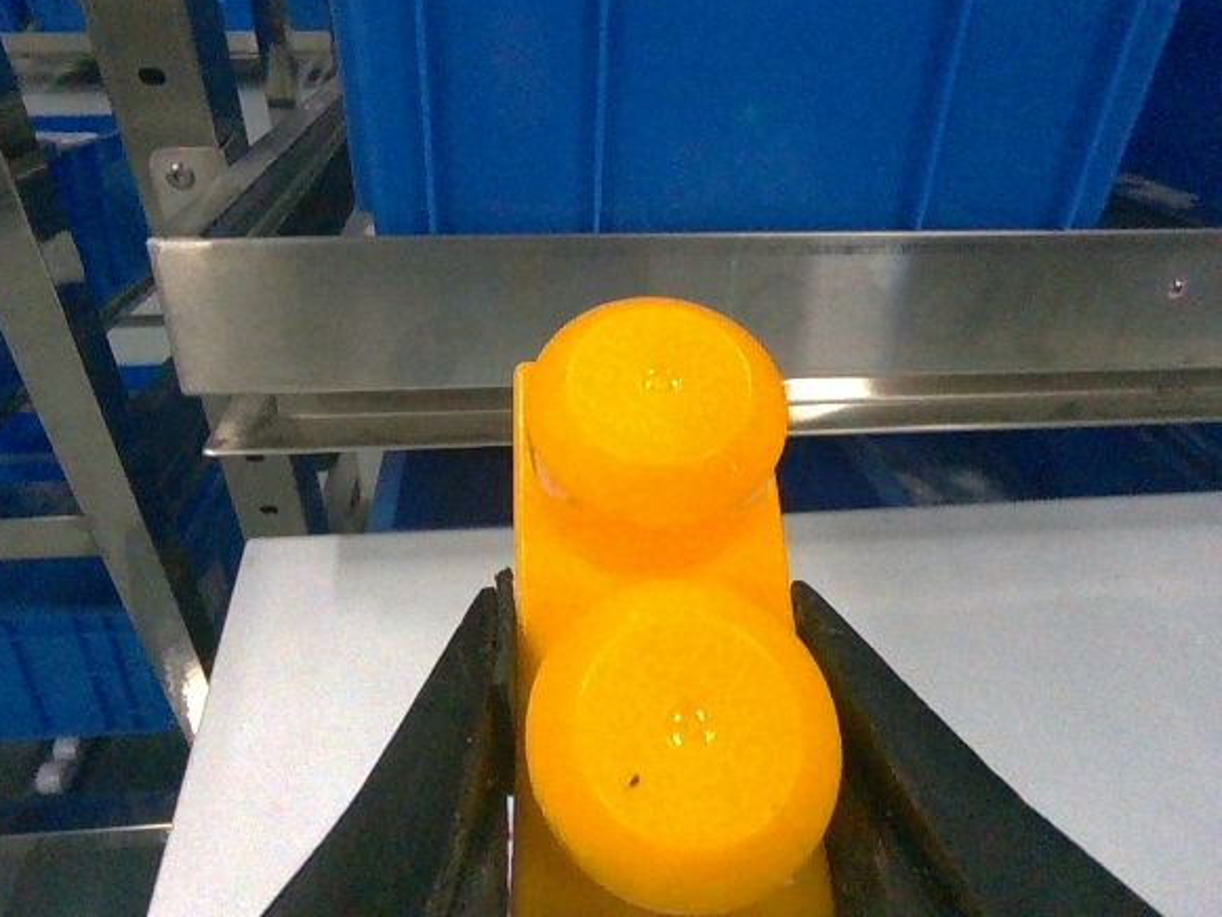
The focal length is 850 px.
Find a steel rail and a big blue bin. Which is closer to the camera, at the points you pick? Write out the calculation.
Steel rail: pixel (781, 297), depth ≈ 35.5 cm
Big blue bin: pixel (762, 68), depth ≈ 31.8 cm
Compare the depths: 31.8 < 35.5
Answer: big blue bin
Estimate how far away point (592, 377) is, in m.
0.082
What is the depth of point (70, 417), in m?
0.510
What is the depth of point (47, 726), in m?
0.858
